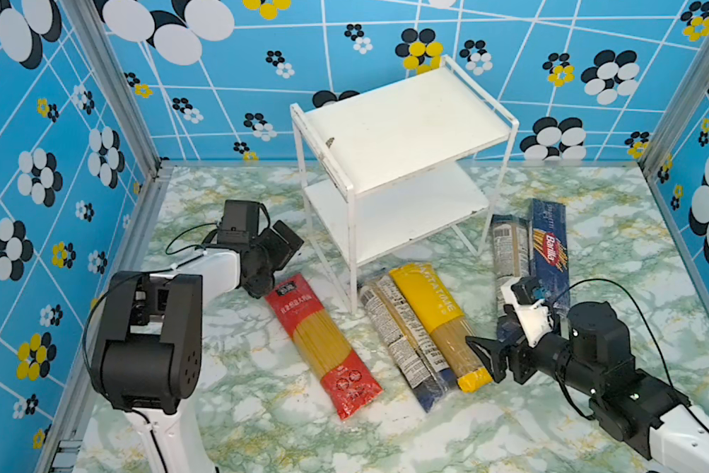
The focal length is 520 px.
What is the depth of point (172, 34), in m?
1.008
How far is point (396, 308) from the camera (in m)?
0.950
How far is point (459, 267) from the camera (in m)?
1.048
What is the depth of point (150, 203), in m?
1.186
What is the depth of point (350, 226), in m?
0.768
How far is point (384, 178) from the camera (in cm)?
74.6
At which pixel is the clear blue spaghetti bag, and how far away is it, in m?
(389, 314), 0.942 m
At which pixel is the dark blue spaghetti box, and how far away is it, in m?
(543, 215), 1.083 m
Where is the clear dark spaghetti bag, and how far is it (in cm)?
(511, 235), 105.5 cm
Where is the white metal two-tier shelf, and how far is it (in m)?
(388, 165), 0.766 m
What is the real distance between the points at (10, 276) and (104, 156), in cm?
35.2
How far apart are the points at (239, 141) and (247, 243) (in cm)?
48.3
